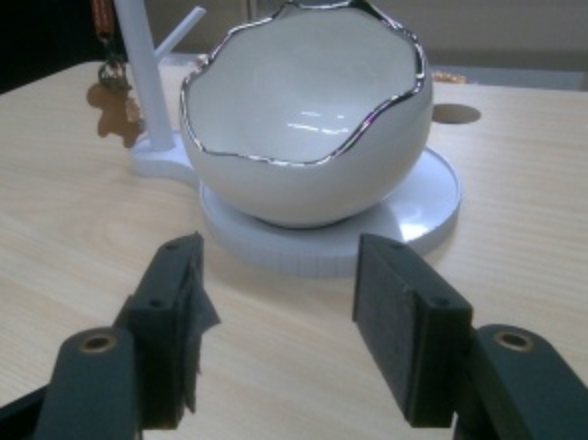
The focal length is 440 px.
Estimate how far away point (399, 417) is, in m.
0.17
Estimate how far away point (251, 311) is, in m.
0.22
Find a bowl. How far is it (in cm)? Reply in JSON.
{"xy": [309, 129], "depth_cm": 27.4}
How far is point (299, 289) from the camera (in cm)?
23.0
